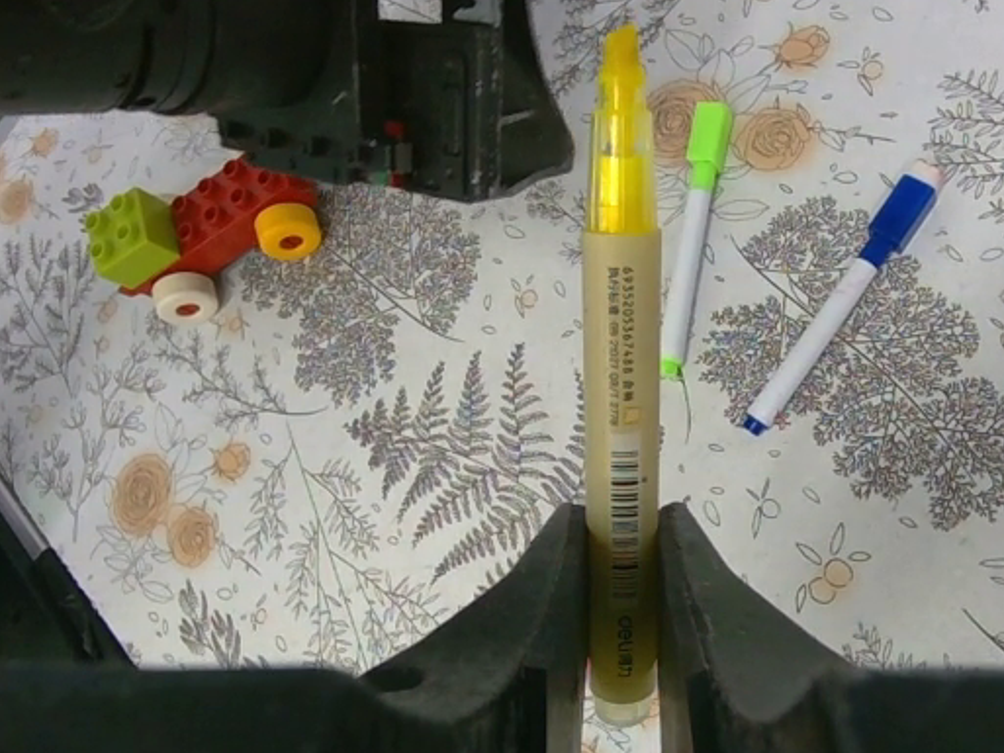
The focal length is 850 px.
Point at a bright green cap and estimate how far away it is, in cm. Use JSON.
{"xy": [713, 116], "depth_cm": 32.2}
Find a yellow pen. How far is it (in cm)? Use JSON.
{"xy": [621, 231], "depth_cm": 11.2}
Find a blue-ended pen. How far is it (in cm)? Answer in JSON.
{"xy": [903, 212], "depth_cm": 29.0}
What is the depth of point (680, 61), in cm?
34.7
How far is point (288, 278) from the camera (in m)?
0.40
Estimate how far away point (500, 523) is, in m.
0.33
